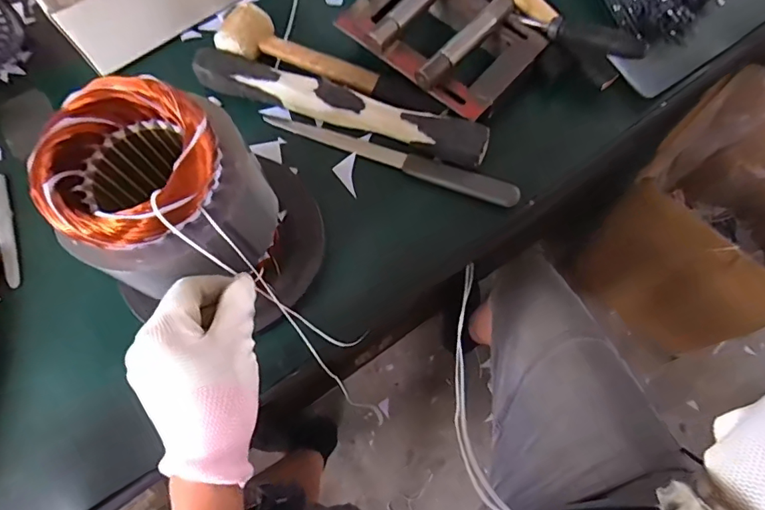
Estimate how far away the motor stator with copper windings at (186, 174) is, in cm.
38.6
